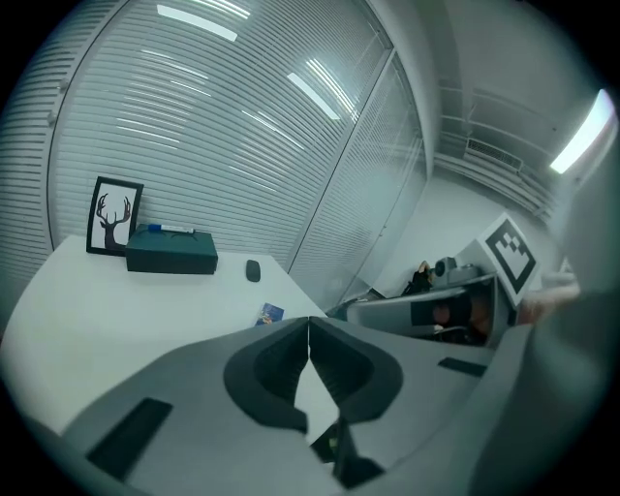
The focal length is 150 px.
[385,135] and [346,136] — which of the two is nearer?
[346,136]

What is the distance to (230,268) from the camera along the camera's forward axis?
441mm

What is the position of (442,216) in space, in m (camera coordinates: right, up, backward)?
(2.252, 0.540, -1.943)

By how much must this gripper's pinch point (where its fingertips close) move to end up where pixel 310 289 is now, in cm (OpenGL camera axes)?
(-0.3, -27.3, -102.0)

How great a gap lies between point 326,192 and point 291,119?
1.217ft

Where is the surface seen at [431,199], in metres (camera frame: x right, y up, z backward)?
(2.152, 0.871, -2.059)

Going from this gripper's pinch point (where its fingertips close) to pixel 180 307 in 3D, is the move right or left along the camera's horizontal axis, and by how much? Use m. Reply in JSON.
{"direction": "left", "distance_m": 0.280}

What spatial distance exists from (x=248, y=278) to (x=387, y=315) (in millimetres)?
428

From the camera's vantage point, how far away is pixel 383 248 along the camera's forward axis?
1.895 meters

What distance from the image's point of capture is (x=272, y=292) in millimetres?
439

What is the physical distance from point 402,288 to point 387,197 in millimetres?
1867

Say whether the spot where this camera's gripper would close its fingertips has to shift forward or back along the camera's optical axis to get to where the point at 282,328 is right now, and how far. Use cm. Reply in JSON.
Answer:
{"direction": "back", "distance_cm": 2.4}

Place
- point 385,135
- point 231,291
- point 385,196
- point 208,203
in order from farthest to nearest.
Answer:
point 385,196 > point 385,135 > point 208,203 > point 231,291

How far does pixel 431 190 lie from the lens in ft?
6.745

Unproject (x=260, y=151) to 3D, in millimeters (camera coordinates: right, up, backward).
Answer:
(-175, 341, -442)

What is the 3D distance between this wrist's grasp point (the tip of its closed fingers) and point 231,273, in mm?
405

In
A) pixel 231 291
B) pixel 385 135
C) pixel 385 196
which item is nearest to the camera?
pixel 231 291

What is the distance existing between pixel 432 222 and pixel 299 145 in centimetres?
263.7

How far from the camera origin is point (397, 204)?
1525 mm

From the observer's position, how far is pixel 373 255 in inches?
68.50

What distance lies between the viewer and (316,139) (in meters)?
0.546

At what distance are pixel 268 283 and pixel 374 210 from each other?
1.112m

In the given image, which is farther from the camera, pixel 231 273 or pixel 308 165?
pixel 308 165

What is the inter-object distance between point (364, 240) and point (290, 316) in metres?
1.173

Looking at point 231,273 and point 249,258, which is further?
point 249,258

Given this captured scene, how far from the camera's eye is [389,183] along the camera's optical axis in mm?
1165

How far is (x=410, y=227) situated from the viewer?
227.6cm
